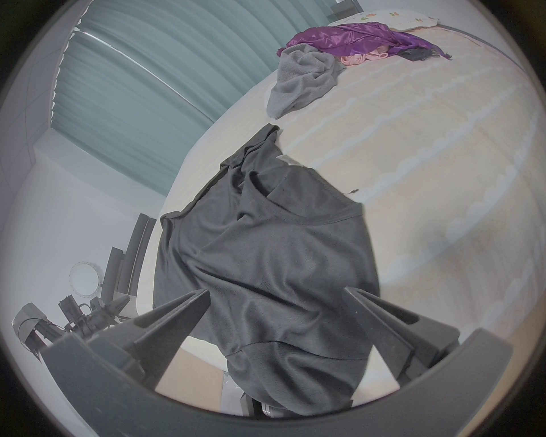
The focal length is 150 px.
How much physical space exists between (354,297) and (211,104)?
5.970ft

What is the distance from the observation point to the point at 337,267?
0.397ft

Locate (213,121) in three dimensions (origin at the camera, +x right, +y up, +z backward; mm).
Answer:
(-662, 1082, -1404)

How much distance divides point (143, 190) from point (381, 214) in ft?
9.483

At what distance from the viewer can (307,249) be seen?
5.75 inches

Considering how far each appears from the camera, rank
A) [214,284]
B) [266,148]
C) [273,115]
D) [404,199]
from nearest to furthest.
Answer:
[404,199] → [214,284] → [266,148] → [273,115]

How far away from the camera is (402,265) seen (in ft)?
0.299

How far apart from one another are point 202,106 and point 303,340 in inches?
73.46

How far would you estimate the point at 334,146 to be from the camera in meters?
0.182

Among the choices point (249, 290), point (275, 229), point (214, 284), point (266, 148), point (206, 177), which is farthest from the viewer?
point (206, 177)

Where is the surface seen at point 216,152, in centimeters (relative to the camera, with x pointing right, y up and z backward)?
(-22.0, 26.1, -52.8)

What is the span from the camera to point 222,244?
0.791 feet

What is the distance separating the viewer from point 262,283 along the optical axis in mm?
162

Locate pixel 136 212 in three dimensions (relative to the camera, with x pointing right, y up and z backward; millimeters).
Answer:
(-2084, 94, -1754)

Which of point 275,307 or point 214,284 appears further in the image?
point 214,284

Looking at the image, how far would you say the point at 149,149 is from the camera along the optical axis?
59.96 inches

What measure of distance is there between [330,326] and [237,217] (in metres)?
0.192

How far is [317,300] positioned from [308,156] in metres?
0.187

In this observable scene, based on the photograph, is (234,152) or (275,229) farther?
(234,152)

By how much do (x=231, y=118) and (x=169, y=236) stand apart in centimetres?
64.2

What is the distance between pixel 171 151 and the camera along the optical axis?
1639 mm

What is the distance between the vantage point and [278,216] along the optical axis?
0.186 meters

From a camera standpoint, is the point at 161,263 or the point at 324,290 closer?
the point at 324,290
